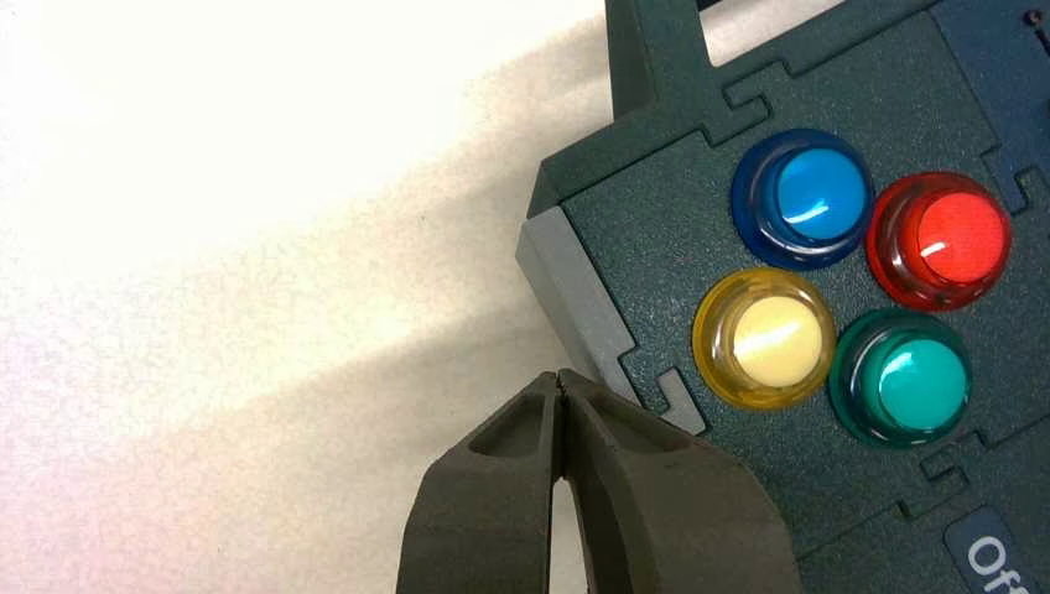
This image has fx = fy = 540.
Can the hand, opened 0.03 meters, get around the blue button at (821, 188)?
Yes
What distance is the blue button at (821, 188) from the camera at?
11.7 centimeters
